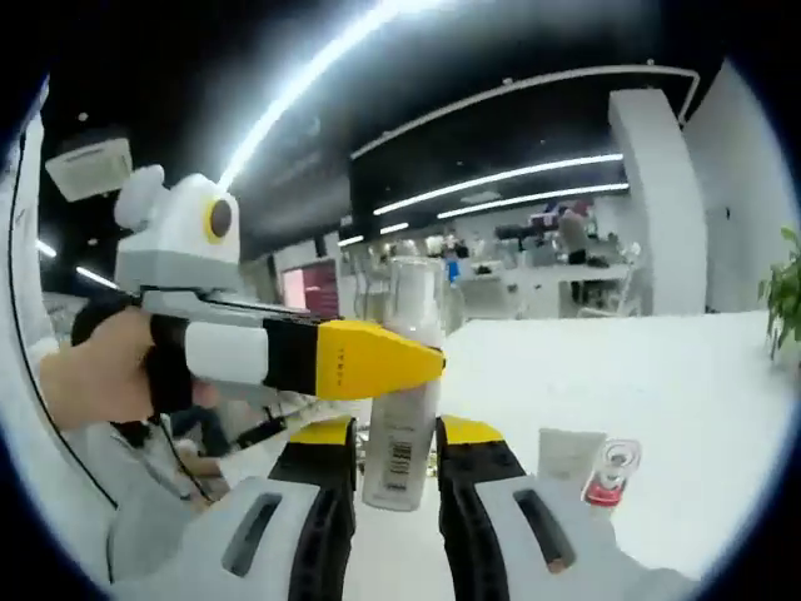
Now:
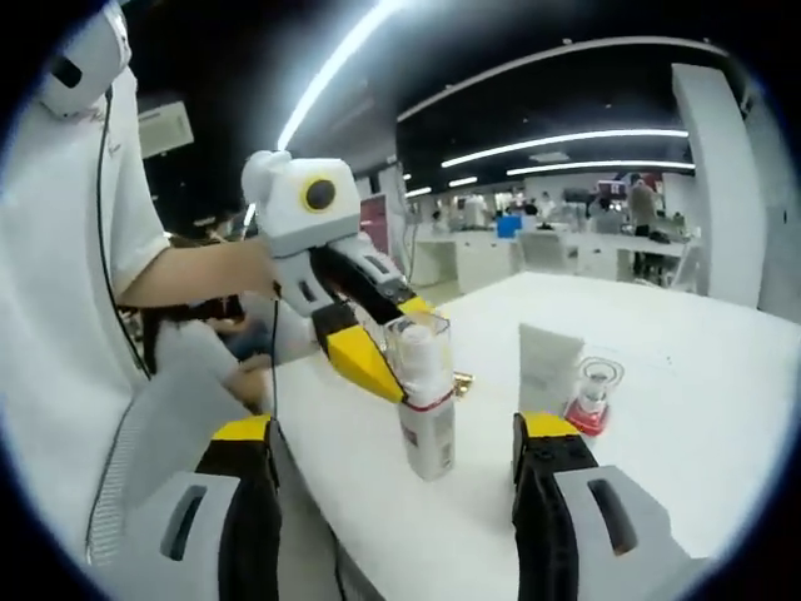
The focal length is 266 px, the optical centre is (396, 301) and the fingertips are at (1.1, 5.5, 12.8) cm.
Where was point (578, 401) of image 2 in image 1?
[597, 480]
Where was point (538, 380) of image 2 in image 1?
[561, 472]
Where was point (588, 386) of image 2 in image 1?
[609, 469]
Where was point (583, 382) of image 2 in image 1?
[604, 464]
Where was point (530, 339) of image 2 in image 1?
[551, 441]
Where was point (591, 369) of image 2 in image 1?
[612, 452]
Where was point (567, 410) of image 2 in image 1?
[586, 488]
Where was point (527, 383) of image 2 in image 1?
[550, 476]
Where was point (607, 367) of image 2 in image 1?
[626, 448]
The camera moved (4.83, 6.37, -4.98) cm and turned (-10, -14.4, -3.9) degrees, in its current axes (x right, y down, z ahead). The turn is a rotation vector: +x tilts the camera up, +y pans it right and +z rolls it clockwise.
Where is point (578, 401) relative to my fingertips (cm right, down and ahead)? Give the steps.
Same point in image 1: (597, 480)
Lens distortion: too large to triangulate
Depth by eye ~ 16.4 cm
Right of the camera ~ 14.6 cm
Down from the camera ~ 7.9 cm
From the fingertips = (right, down, depth) - fingertips = (14.6, 7.9, 16.4) - (1.1, 5.5, 12.8) = (13.5, 2.4, 3.6) cm
Would the fingertips close on that exact spot? no
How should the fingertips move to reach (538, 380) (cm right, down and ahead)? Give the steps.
Same point in image 1: (561, 472)
Lens distortion: too large to triangulate
Depth by eye ~ 19.4 cm
Right of the camera ~ 12.0 cm
Down from the camera ~ 6.6 cm
From the fingertips = (right, down, depth) - fingertips = (12.0, 6.6, 19.4) - (1.1, 5.5, 12.8) = (10.9, 1.1, 6.6) cm
Would the fingertips close on that exact spot? no
